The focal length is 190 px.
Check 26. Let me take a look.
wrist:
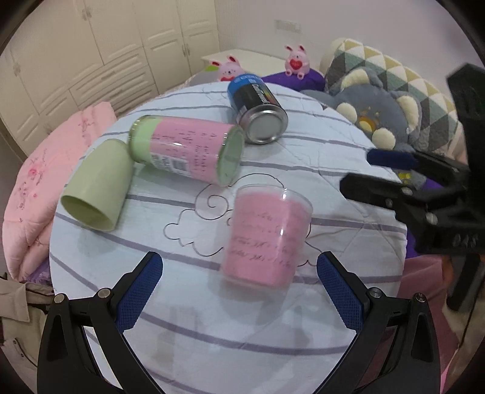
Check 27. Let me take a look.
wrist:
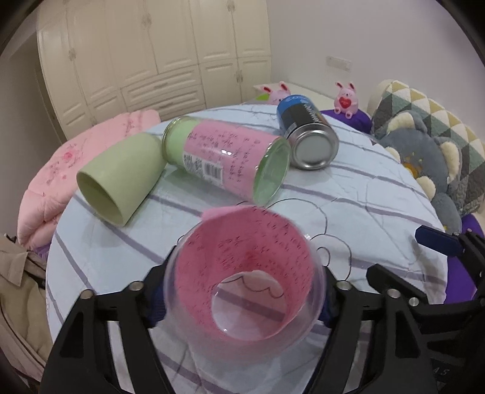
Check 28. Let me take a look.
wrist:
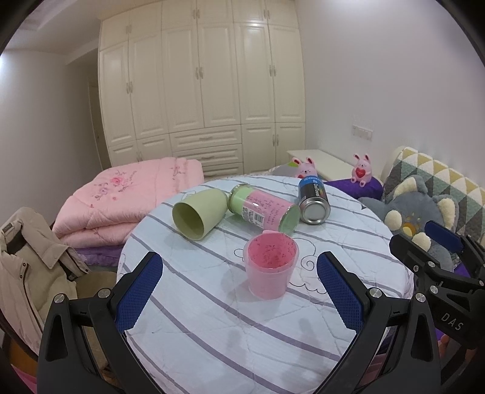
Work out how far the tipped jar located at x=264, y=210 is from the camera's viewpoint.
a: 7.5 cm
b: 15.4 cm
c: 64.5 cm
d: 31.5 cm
d

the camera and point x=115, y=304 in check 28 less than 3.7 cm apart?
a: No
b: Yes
a

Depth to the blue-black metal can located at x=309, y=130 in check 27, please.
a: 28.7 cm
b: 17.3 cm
b

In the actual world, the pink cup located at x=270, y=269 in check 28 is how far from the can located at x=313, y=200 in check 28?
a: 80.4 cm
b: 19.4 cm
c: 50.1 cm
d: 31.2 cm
b

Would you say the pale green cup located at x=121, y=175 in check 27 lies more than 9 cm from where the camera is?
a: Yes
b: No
a

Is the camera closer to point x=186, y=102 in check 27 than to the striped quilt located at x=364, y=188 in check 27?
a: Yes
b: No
b

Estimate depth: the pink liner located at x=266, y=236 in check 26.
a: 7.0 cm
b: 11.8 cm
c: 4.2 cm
b

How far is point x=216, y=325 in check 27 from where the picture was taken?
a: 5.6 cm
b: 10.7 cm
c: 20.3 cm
b

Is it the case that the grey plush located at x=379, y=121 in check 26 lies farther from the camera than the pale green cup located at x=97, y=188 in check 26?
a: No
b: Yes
b

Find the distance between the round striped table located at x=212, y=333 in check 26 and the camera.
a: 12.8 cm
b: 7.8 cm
a

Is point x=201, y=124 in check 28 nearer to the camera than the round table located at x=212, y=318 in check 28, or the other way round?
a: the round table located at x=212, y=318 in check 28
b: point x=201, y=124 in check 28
a

